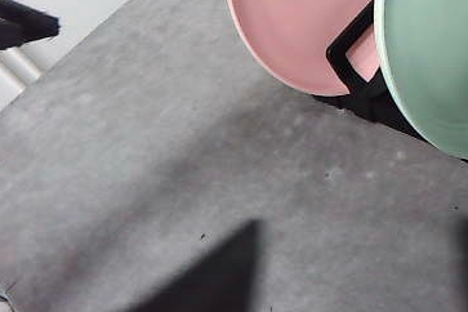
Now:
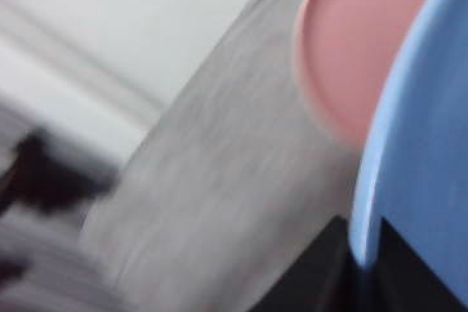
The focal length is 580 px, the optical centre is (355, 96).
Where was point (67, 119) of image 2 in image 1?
out of view
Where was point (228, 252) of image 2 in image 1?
[108, 197]
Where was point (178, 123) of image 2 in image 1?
[73, 71]
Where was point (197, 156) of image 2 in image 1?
[89, 103]
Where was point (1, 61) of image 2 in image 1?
out of view
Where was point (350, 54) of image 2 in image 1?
out of view
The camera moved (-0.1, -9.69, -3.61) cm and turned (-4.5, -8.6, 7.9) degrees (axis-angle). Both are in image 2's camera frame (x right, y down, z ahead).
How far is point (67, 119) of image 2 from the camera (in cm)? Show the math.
Match in image 1: out of view, so can't triangulate
Estimated depth ≈ 150.1 cm
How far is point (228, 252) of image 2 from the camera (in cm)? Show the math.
Match in image 1: (108, 197)
Lens distortion: small
Without the rotation = (108, 197) rotated by (4.5, 8.6, -7.9) degrees = (219, 172)
Parallax in y = 172 − 252 = -80 px
Pixels from centre = 172 − 96 = 76 px
Depth = (focal length × move down − pixels from centre × move ahead) ÷ parallax = (580 × (-9.69) − 76 × (-3.61)) ÷ (-80) = (-5620.2 − (-274.36)) ÷ (-80) = -5345.84 ÷ (-80) = 66.8 cm
